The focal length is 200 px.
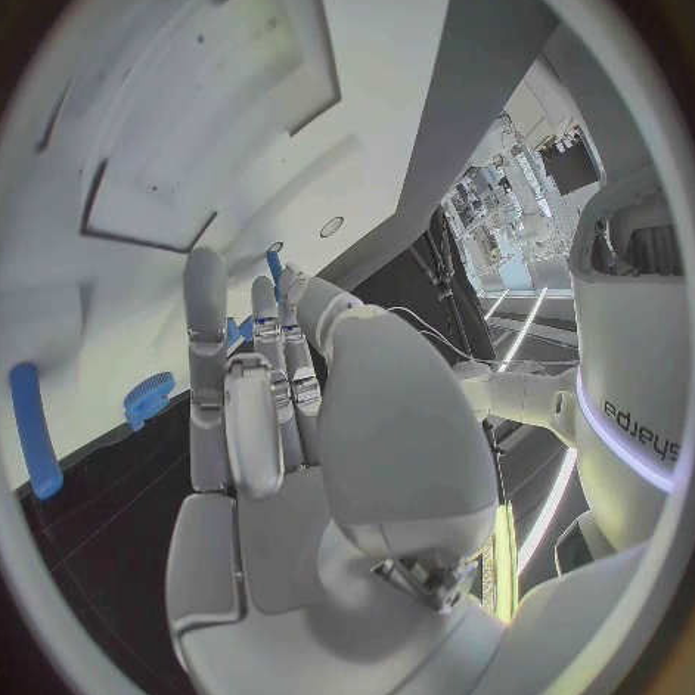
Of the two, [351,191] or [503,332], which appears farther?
[503,332]

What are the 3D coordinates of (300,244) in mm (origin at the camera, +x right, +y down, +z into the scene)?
(-36, -64, 143)

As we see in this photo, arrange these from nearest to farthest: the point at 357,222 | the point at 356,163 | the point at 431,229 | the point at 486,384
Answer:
the point at 356,163 < the point at 357,222 < the point at 486,384 < the point at 431,229

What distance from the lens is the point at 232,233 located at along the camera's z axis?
8.1 centimetres

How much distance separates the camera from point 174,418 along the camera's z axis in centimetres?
60.2

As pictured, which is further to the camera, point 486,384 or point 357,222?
point 486,384

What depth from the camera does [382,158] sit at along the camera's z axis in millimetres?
112

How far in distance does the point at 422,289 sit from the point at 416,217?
0.378 m

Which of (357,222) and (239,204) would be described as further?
(357,222)

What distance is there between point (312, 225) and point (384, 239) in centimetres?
23.7

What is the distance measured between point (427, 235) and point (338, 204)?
2.194ft

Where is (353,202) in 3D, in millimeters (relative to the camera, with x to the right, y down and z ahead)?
(5, -93, 144)

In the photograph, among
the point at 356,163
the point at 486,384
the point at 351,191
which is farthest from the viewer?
the point at 486,384

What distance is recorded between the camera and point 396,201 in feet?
0.651

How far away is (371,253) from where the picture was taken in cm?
35.7

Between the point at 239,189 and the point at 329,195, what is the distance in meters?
0.066

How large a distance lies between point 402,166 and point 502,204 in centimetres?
327.9

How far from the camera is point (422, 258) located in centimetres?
65.0

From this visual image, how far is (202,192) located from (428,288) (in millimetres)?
727

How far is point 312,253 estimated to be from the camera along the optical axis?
0.583 ft

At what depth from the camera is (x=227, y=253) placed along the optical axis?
8.9 centimetres

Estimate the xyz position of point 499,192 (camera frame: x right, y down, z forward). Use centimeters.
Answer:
(216.7, -173.8, 200.8)

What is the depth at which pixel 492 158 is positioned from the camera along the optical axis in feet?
4.677
